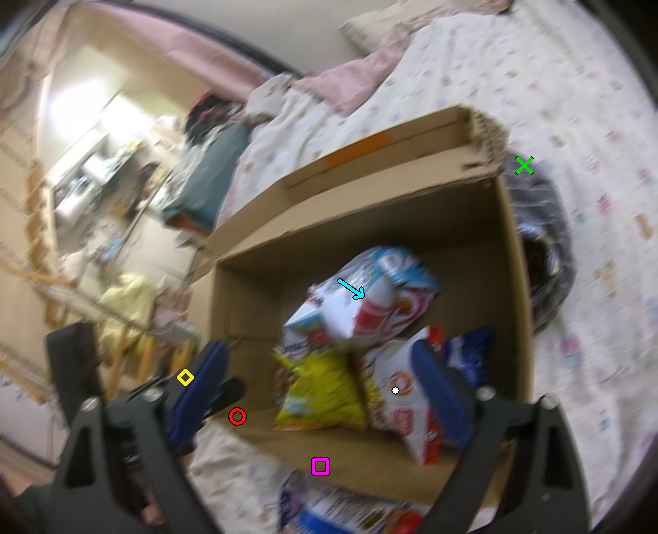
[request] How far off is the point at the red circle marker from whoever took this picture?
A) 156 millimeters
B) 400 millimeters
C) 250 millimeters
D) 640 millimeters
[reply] C)
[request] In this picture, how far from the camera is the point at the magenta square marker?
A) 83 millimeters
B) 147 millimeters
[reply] B)
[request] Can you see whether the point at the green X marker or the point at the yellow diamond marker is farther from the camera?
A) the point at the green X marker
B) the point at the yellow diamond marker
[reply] A)
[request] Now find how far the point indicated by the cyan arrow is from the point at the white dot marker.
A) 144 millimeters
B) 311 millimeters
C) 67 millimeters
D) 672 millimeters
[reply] C)
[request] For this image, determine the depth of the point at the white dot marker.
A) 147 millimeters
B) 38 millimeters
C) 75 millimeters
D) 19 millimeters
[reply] A)
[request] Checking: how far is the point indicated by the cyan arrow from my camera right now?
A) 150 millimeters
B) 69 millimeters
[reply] A)
